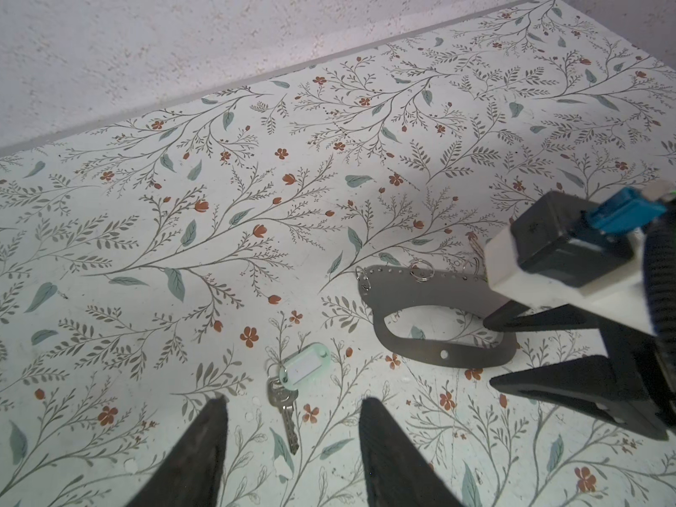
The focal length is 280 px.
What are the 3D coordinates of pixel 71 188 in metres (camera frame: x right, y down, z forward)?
(-0.314, -0.072, 0.287)

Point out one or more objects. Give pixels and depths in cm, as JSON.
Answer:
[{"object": "pale tag", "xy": [297, 373], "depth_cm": 24.1}]

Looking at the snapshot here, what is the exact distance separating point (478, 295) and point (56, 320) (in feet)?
1.322

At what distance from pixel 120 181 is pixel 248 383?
0.267m

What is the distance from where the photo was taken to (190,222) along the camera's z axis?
0.291 metres

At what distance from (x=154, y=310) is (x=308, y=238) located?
0.165 metres

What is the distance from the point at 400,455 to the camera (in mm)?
70

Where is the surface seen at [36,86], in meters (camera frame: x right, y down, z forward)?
(-0.375, -0.196, 0.294)

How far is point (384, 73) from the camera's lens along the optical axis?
44.2cm

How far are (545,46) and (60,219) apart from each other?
0.730 metres

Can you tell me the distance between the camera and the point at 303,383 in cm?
24.1

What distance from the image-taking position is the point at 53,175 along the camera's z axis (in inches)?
11.50

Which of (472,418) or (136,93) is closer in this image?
(472,418)

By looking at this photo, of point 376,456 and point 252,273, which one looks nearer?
point 376,456

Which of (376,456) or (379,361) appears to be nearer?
(376,456)

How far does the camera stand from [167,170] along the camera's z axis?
12.43 inches

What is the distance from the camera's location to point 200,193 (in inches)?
12.11

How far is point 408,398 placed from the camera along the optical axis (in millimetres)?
251
